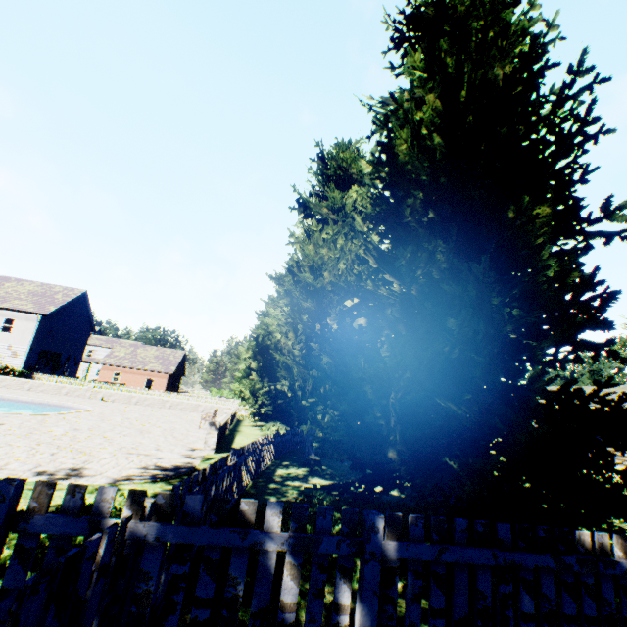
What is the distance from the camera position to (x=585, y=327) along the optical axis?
321 centimetres

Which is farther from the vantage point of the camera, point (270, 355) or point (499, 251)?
point (270, 355)

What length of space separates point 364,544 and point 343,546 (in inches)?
6.9

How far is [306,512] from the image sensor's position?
250cm

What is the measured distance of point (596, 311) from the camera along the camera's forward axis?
311cm

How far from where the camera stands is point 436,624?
2.49 meters

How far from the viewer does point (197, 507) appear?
238 centimetres

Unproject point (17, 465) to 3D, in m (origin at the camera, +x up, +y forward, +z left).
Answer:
(-3.28, 6.75, 6.38)

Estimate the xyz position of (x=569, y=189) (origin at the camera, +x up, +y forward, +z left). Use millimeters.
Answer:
(2133, 5395, -4408)

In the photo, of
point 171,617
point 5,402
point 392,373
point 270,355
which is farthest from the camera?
point 5,402

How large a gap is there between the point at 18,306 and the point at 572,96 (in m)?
44.1

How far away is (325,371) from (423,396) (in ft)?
4.22

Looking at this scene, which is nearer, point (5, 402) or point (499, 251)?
point (499, 251)

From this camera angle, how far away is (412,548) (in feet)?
8.37

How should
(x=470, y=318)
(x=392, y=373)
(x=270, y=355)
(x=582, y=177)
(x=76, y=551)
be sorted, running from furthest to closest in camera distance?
(x=270, y=355) → (x=582, y=177) → (x=470, y=318) → (x=392, y=373) → (x=76, y=551)

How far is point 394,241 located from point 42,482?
5.78 m

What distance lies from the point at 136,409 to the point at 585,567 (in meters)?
23.5

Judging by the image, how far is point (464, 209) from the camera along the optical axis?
5090mm

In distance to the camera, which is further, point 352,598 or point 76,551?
point 352,598

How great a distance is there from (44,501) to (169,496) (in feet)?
2.73

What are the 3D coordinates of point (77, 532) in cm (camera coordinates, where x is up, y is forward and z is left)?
(-152, 217, 163)

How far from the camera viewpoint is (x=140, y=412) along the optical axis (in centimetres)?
1959

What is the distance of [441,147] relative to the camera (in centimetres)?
522
